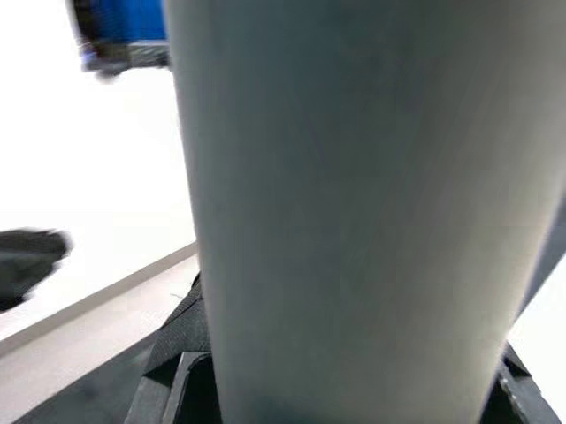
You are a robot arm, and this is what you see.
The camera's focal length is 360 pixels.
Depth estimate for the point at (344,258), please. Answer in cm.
4.5
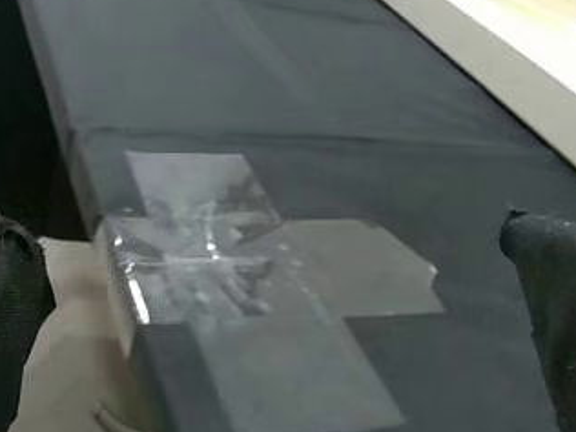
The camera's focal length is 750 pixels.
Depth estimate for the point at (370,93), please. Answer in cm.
45.3
